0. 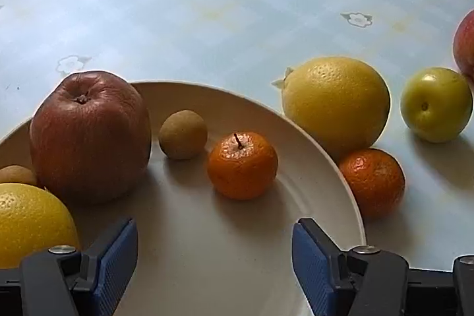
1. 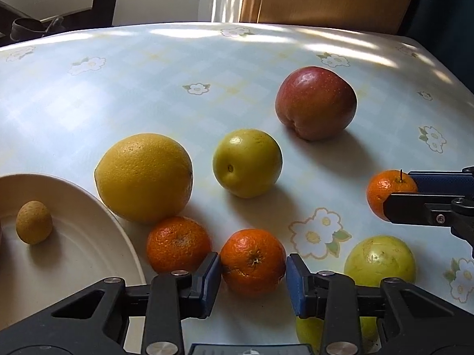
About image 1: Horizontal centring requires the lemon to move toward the right.
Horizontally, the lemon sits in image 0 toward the right.
